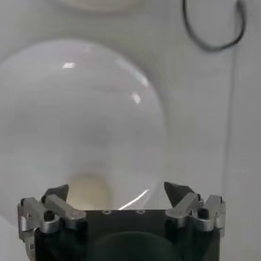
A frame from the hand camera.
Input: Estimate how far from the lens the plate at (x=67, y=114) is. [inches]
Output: 14.8 inches.
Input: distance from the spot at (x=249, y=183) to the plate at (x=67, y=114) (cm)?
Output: 40.6 centimeters.
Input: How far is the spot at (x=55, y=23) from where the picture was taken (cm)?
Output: 37.6 centimeters.
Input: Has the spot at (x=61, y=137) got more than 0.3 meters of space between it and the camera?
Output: Yep.
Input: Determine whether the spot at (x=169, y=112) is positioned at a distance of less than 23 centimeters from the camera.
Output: Nope.
